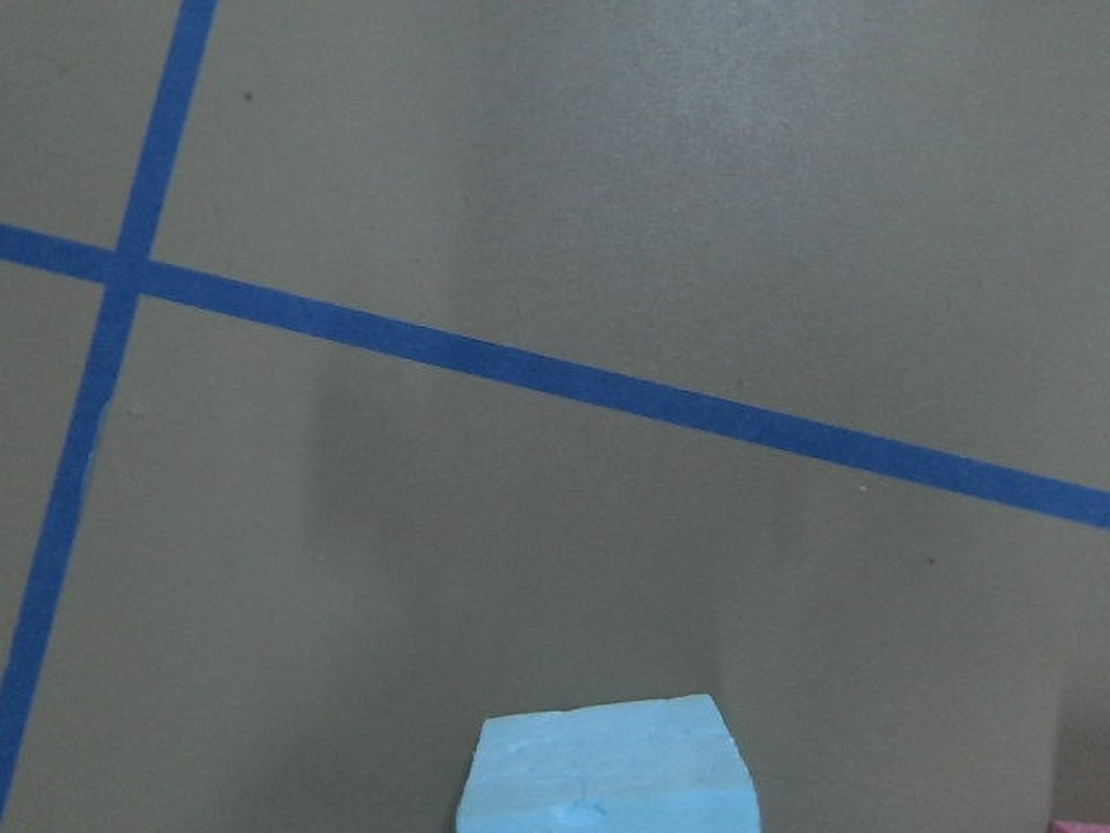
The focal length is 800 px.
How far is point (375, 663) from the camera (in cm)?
22.0
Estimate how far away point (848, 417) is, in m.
0.22
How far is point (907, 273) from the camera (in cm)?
22.1
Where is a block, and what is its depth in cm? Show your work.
Location: (649, 764)
Edges: (472, 763), (743, 763)
Size in the image = 743 - 472 = 271 px
Physical size ~ 6.3 cm
Depth = focal length * physical size / size in the image = 800 * 6.3 / 271 = 18.6 cm
